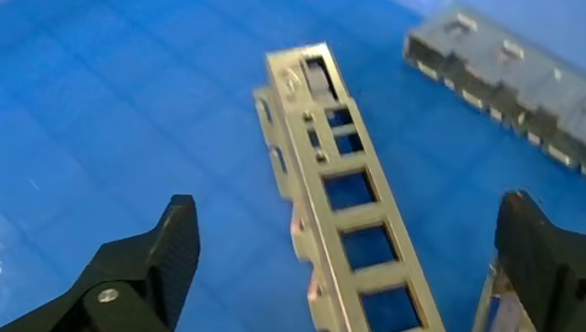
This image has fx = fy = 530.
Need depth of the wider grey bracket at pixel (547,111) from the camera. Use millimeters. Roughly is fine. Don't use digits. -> One hundred ninety-nine millimetres
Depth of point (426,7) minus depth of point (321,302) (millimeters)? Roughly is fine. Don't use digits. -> Eighty-eight millimetres
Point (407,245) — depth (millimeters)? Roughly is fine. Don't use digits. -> One hundred fifty-six millimetres
